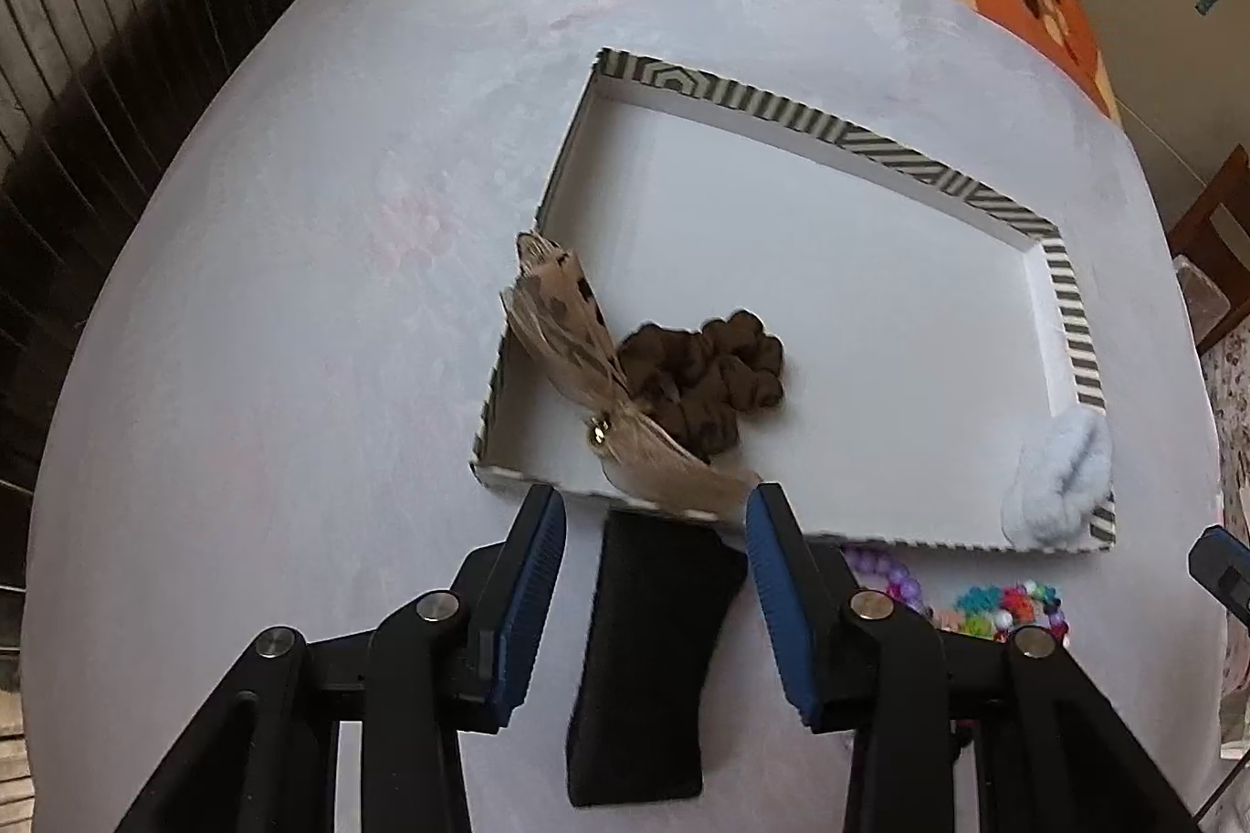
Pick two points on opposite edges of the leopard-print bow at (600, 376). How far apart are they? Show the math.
Actual size ~ 10.2 cm
Edge pixels: (518, 277), (713, 514)
Size in pixels = sqrt((713 - 518)**2 + (514 - 277)**2) = 307 px
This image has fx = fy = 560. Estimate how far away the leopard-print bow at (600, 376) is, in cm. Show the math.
Depth = focal length * actual size / size in pixels = 560 * 10.2 / 307 = 18.6 cm
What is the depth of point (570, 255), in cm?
18.2
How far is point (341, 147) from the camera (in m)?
0.241
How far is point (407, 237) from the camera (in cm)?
23.3
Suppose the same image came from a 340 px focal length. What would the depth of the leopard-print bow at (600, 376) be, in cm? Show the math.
Depth = focal length * actual size / size in pixels = 340 * 10.2 / 307 = 11.3 cm
